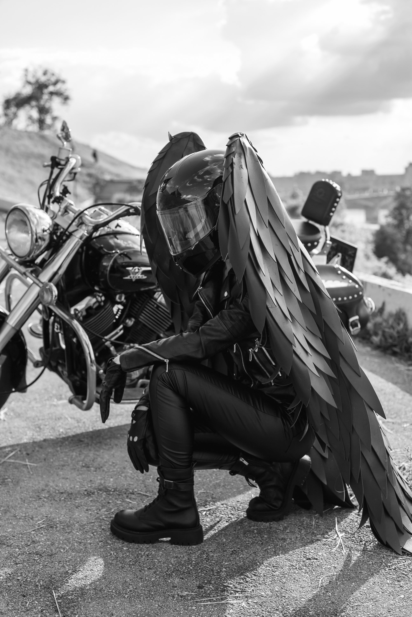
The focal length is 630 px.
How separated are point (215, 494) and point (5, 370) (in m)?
1.24

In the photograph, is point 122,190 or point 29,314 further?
point 122,190

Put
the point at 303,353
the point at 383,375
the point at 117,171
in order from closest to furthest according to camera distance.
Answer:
1. the point at 303,353
2. the point at 383,375
3. the point at 117,171

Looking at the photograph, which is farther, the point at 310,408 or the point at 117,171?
the point at 117,171

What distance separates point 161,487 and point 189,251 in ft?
2.93

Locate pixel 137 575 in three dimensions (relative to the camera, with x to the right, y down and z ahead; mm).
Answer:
(-238, 929, 2195)

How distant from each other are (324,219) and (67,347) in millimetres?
1726

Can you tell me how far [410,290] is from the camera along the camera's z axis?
5562 millimetres

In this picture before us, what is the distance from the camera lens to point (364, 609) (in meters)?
2.01

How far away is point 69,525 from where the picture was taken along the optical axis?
257cm

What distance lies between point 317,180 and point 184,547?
2.54 metres

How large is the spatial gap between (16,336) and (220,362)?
1.25 m

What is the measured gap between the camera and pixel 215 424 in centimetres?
227

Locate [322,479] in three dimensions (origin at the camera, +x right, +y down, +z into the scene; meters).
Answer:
(0.45, 0.66, 2.42)

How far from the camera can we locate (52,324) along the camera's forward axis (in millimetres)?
3250

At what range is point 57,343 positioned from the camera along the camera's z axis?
326 centimetres

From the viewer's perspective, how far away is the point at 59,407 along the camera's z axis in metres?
4.05

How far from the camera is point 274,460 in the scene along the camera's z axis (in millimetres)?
2371

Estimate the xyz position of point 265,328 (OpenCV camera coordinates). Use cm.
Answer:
(20, 7, 212)

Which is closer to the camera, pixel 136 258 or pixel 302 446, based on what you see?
pixel 302 446

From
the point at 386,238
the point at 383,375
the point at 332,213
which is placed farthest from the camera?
the point at 386,238

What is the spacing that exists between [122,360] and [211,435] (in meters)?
0.48

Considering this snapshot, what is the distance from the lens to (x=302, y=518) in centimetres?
262
